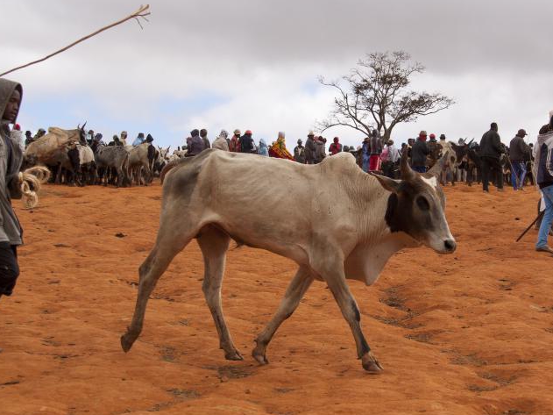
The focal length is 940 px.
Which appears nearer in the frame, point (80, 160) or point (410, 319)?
point (410, 319)

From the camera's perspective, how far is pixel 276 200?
23.3 feet

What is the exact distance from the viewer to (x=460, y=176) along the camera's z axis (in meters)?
33.5

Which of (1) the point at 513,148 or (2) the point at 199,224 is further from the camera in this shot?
(1) the point at 513,148

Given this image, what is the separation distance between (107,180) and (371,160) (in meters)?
8.19

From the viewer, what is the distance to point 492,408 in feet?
19.6

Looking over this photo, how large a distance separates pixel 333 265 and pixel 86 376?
1.93m

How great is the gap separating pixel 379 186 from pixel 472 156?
21.3 meters

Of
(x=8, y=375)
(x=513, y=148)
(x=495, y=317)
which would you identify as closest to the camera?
(x=8, y=375)

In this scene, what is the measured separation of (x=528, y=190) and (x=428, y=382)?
1907 cm

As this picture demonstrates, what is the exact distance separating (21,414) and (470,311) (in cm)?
543

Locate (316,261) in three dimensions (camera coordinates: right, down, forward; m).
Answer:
(0.30, 0.40, 6.98)

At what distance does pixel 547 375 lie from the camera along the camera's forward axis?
6.80 meters

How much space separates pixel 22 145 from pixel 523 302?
5.53 m

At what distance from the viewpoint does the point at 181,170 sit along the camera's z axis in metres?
7.43

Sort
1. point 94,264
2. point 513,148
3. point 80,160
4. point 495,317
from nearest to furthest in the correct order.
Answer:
point 495,317 < point 94,264 < point 513,148 < point 80,160

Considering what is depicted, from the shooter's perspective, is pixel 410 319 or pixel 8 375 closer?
pixel 8 375

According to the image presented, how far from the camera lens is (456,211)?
1886 cm

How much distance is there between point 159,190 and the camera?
955 inches

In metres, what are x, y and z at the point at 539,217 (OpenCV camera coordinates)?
(4.08, 0.15, 14.34)

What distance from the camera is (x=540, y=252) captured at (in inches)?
554

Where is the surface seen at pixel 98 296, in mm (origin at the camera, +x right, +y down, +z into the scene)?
(-1937, 977, 10309)

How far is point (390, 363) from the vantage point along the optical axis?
23.7 ft
